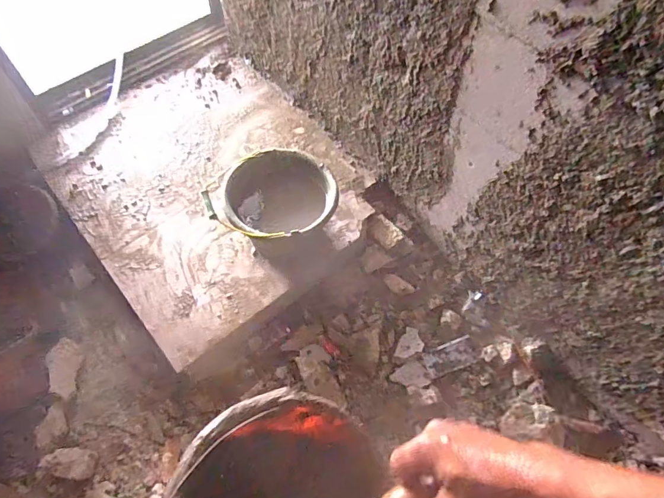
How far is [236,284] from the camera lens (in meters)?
1.166

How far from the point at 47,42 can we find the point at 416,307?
142.6cm

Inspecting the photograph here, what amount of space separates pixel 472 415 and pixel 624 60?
864mm

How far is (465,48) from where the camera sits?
0.873 metres

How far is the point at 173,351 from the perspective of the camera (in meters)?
1.073

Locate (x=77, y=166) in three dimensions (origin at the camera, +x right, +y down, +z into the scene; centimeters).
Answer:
(-81.6, -26.4, 136.1)

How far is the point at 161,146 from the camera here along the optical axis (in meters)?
1.405

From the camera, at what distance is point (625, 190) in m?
0.780

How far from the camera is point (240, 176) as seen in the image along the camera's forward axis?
1102 millimetres

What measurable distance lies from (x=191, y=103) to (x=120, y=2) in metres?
0.430

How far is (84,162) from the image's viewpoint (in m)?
1.367

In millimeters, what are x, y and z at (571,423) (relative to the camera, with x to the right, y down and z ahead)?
(654, 478, 1217)

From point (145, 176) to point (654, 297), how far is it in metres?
1.333

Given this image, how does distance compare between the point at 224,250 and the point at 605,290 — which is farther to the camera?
the point at 224,250

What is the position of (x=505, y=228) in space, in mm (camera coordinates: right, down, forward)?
(414, -50, 1067)

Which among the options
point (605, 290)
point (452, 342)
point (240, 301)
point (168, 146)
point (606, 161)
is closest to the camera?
point (606, 161)

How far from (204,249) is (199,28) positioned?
3.337 feet

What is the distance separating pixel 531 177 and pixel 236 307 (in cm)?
75.8

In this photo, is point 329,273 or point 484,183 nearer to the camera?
point 484,183

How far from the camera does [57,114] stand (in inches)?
56.19

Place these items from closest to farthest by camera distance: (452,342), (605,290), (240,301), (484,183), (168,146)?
(605,290), (484,183), (240,301), (452,342), (168,146)

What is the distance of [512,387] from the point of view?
4.008 ft

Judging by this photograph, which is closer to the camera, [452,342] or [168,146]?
[452,342]
